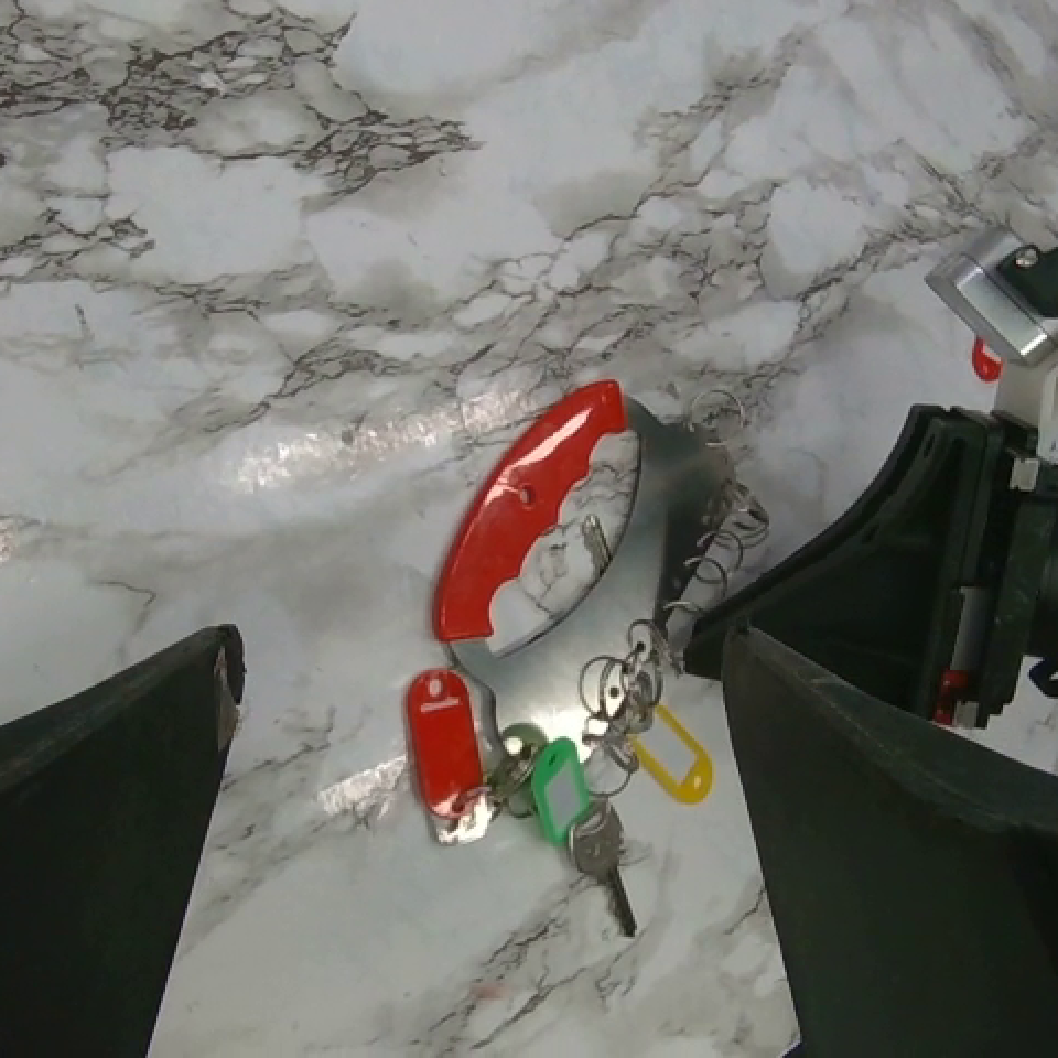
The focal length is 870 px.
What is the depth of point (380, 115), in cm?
29.2
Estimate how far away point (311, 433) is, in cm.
27.3
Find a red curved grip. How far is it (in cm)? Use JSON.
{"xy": [532, 483], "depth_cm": 30.8}
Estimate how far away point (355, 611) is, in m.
0.276
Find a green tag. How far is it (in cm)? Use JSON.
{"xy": [560, 783], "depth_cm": 30.1}
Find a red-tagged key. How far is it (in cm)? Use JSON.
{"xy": [437, 699], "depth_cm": 28.5}
